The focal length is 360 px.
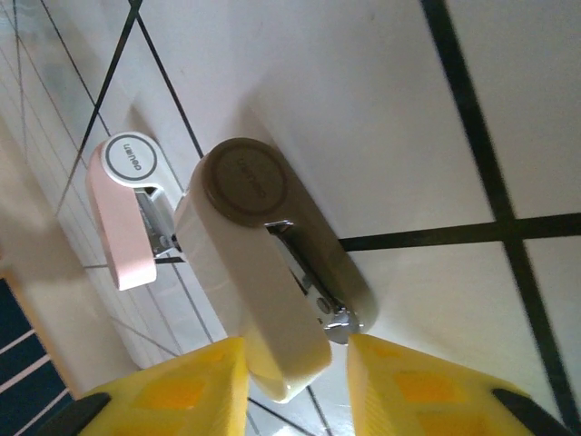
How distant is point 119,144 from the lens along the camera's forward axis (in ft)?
0.51

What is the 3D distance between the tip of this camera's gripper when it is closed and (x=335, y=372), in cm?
4.8

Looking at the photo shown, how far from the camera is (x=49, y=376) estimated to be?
65.0 centimetres

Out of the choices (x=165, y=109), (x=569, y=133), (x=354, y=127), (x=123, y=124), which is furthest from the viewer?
(x=123, y=124)

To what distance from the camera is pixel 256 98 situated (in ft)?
0.33

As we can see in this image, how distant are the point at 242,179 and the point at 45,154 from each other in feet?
1.42

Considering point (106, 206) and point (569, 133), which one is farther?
point (106, 206)

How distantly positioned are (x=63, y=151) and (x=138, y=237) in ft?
0.81

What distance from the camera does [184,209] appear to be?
0.310 feet

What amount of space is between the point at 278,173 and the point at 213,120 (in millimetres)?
39

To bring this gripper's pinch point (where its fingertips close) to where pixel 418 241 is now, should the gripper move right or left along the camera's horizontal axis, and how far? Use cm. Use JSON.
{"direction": "right", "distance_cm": 2.7}

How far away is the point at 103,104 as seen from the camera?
0.650ft

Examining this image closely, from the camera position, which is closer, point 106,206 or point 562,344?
point 562,344

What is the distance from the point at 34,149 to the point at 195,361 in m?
0.53

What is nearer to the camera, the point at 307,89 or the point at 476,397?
the point at 476,397

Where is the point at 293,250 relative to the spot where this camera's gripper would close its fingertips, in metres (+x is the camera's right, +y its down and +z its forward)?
(-0.001, -0.026, 0.009)

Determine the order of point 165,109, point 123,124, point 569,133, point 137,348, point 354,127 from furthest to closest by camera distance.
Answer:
point 137,348, point 123,124, point 165,109, point 354,127, point 569,133

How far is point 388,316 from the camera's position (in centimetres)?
9.9

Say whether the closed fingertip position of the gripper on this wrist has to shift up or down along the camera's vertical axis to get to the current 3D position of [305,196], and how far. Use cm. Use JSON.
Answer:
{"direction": "up", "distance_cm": 4.1}

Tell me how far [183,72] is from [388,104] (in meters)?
0.08

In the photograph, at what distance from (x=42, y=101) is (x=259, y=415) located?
1.034 feet

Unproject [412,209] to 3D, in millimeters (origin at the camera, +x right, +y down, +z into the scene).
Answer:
(27, -3, 79)

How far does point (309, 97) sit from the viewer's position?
8.7 centimetres

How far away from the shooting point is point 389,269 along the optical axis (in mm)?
91

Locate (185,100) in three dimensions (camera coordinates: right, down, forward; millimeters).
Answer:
(-38, -44, 131)

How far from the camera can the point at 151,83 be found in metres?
0.14

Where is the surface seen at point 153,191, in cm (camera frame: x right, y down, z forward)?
(-6.3, -1.4, 16.6)
